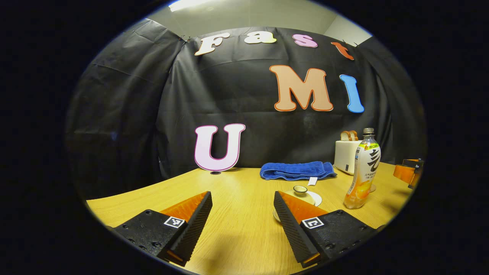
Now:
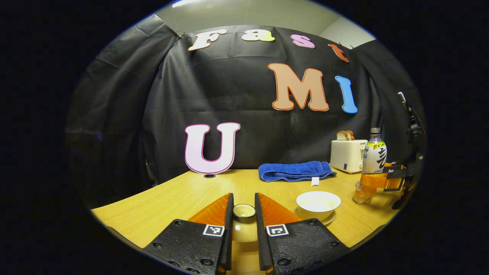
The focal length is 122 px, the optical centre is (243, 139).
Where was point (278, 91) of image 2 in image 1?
[280, 93]
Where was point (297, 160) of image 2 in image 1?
[301, 160]
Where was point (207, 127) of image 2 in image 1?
[215, 128]
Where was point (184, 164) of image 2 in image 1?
[193, 162]
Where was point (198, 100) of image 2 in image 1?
[206, 103]
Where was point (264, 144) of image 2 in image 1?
[268, 144]
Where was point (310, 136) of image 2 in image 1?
[314, 137]
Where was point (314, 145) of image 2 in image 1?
[318, 145]
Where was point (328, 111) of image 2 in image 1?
[333, 111]
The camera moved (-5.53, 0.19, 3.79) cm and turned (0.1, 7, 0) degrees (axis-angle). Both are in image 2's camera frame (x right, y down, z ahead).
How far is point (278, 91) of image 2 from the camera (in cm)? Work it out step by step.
Same point in image 1: (280, 93)
Lens distortion: too large to triangulate
Depth by eye ≈ 58.2 cm
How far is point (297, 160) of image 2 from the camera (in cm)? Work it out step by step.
Same point in image 1: (301, 160)
Lens distortion: too large to triangulate
Depth by eye ≈ 62.9 cm
